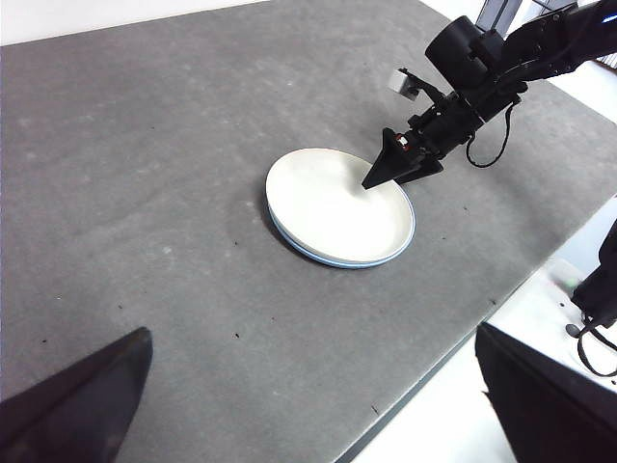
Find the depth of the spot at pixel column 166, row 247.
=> 51.5cm.
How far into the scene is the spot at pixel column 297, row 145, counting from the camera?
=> 68.2cm.
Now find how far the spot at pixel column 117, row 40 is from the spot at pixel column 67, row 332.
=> 55.8cm.
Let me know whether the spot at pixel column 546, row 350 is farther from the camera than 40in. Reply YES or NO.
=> NO.
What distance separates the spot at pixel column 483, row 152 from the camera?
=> 76.2cm.
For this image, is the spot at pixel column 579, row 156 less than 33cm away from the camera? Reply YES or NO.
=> NO.
